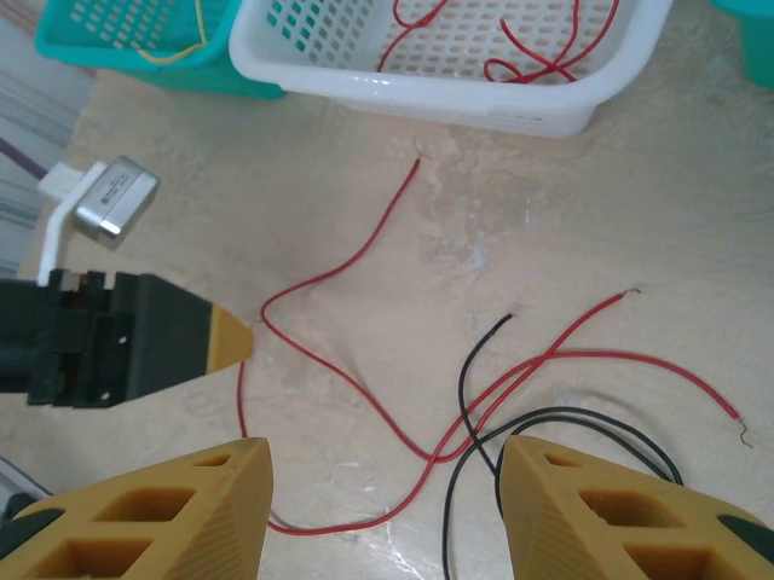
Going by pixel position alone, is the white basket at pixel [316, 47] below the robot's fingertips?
no
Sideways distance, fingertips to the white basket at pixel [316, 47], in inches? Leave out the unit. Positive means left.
+2.3
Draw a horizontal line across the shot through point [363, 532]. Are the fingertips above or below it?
above
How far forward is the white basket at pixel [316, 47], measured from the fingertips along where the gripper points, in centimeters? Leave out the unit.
34.1
